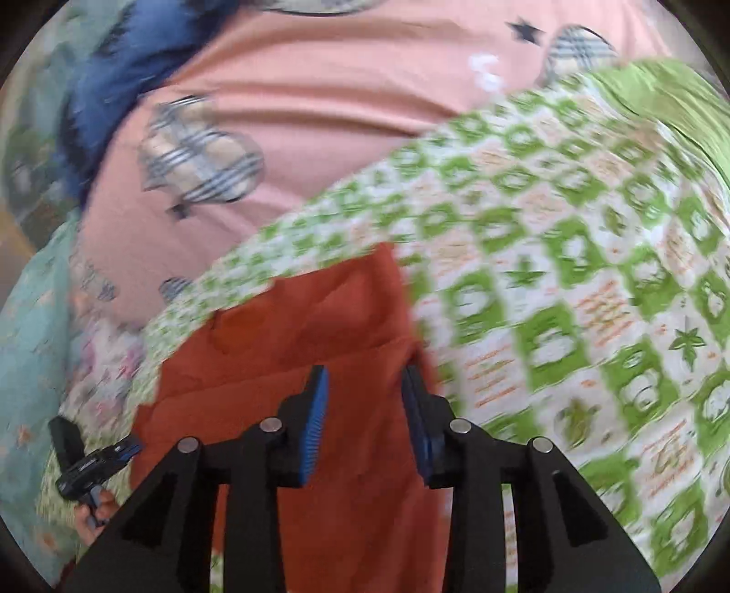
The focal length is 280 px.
### between the point at x=180, y=226 and the point at x=512, y=199 which is further from camera
the point at x=180, y=226

### Along the viewing direction, how far away is the point at x=262, y=76?
24.6 cm

### How far away does the point at x=473, y=401 sit from the point where this was shot?
14.3 cm

### Quick check: how far is the point at x=180, y=226 from the point at x=354, y=141?
30.9 cm

